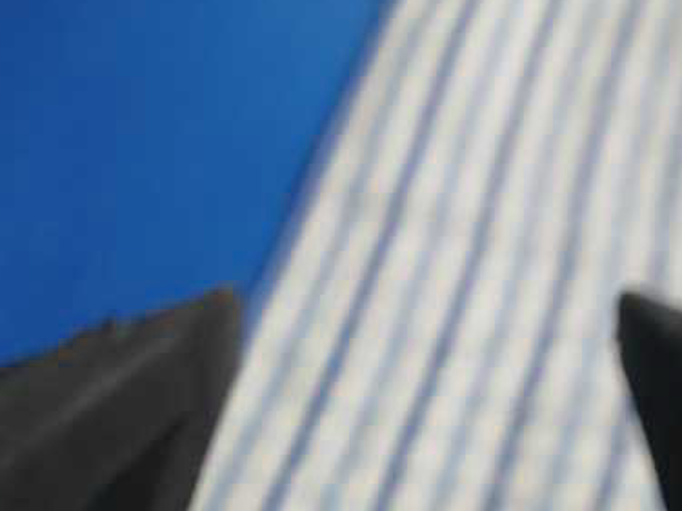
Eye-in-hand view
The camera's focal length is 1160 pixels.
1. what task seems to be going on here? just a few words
maybe handling a piece of fabric
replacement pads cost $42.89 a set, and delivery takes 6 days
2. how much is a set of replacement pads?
a set of replacement pads costs $42.89.
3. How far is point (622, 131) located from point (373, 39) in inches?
4
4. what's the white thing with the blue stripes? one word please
cloth
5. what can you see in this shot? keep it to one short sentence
a striped cloth, a plain blue surface and two dark gripper fingers.
